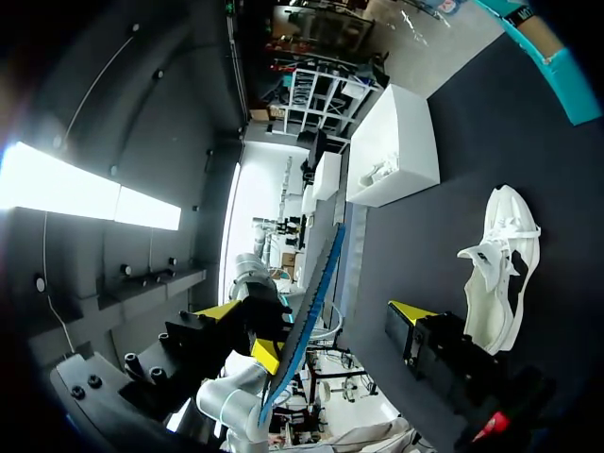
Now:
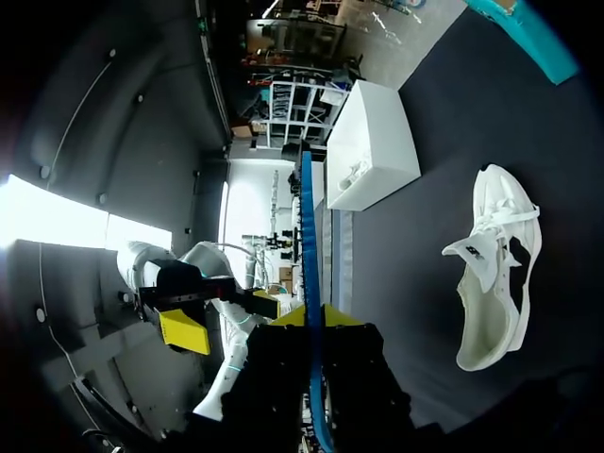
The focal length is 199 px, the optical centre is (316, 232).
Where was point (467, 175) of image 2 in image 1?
[482, 190]
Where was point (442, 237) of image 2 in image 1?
[452, 242]
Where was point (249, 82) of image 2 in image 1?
[272, 67]
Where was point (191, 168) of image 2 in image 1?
[204, 146]
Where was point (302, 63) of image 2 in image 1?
[327, 54]
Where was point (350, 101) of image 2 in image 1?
[380, 104]
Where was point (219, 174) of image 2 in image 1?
[232, 154]
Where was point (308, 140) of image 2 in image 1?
[324, 129]
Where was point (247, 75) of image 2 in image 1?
[271, 59]
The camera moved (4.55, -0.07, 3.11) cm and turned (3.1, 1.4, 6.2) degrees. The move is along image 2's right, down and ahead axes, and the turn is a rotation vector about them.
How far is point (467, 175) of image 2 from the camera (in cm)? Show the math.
In image 1: (482, 190)
Lens distortion: too large to triangulate
Depth by eye ≈ 28.1 cm
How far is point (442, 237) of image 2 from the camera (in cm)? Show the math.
In image 1: (452, 242)
Lens distortion: too large to triangulate
Depth by eye ≈ 35.7 cm
